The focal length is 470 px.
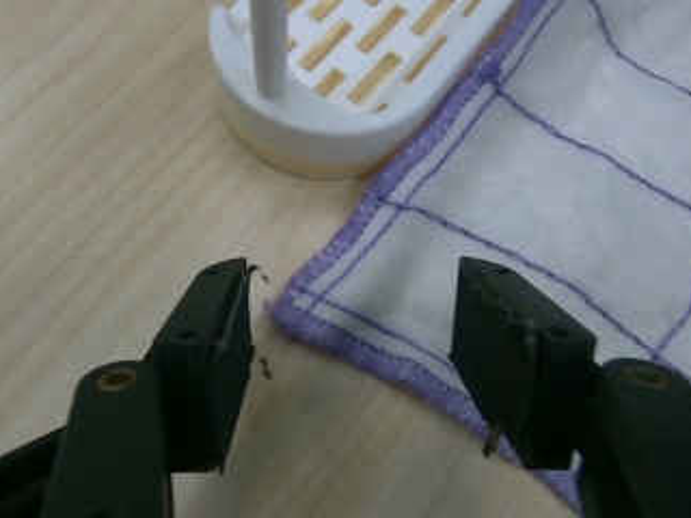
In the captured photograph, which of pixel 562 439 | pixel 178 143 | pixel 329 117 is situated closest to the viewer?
pixel 562 439

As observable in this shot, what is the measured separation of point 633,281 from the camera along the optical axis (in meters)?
0.14

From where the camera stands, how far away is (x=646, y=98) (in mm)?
156

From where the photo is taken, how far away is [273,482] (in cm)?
11.5

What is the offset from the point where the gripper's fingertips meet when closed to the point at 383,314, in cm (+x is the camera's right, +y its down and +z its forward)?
(0.7, 0.7, 1.5)

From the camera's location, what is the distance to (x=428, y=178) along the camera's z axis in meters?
0.14

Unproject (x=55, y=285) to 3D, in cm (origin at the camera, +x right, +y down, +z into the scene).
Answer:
(-7.9, 0.7, 12.2)

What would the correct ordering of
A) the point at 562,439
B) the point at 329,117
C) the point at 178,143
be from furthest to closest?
the point at 178,143 > the point at 329,117 > the point at 562,439

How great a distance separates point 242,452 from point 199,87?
10.7 centimetres

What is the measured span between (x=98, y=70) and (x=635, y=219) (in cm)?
17.0

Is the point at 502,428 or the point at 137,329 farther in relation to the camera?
the point at 137,329

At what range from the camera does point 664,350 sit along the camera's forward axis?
133 mm

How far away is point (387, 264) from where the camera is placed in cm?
13.3

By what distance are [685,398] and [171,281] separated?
0.11 meters

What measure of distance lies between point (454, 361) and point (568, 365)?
0.158 ft

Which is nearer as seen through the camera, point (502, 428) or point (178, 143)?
point (502, 428)

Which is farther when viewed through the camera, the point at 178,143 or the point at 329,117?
the point at 178,143

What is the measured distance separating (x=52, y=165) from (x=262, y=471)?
0.344 feet

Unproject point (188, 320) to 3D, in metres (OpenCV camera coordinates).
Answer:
(-0.025, 0.010, 0.073)

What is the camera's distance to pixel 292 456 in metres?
0.12

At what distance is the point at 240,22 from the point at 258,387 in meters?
0.10

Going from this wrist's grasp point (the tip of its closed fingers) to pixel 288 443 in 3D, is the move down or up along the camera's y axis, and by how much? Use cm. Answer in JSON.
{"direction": "down", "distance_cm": 3.9}

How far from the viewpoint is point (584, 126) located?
15.1cm

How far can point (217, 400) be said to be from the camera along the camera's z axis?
0.07 m

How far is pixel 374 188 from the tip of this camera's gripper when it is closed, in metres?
0.03

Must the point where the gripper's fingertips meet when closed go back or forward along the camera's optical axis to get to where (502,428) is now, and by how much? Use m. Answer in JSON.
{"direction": "back", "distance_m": 0.033}

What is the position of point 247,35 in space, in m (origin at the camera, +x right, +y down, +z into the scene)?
(-0.029, -0.064, 0.133)
